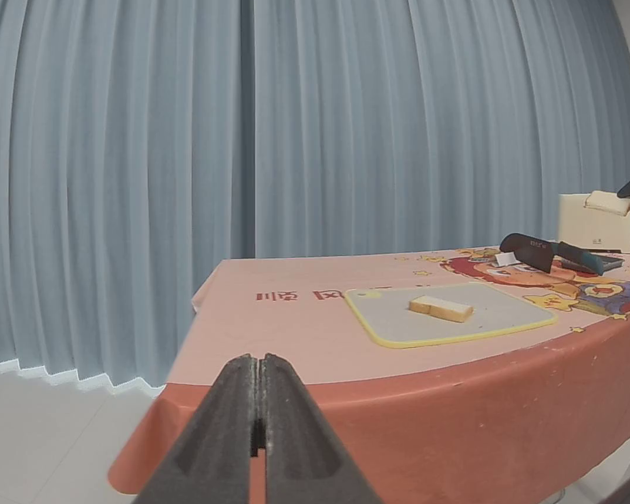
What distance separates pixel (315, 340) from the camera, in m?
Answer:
0.341 m
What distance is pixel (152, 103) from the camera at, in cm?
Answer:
108.5 cm
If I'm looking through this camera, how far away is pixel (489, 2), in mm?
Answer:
1309 mm
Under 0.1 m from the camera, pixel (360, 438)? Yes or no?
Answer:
No
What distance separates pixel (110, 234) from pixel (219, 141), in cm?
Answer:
64.8 cm
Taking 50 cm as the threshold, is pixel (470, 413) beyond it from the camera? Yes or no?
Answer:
No
